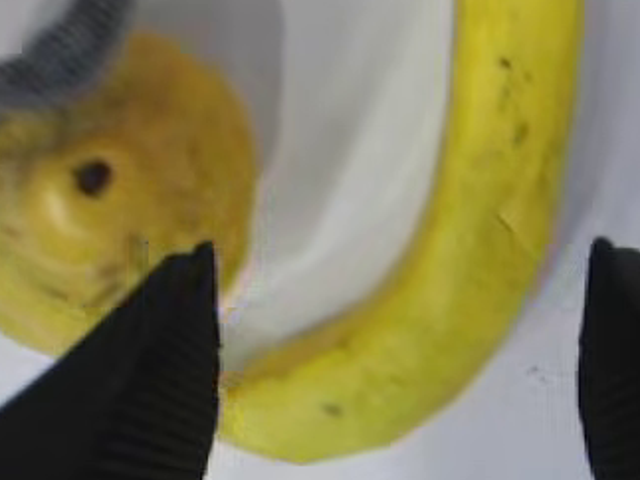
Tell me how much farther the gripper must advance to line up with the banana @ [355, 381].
Approx. 10.0 cm.
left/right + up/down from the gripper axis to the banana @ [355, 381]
0.9 cm left / 9.4 cm down.
